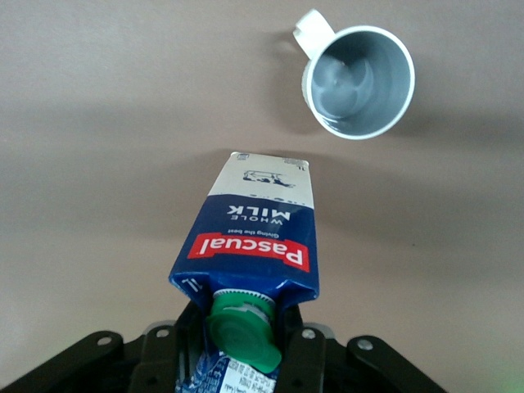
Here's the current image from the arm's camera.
gripper opening for the green cap ... 0.029 metres.
farther from lens, the green cap or the milk ... The milk.
d(the green cap near (243,328), the milk near (253,237)) ... 0.047 metres.
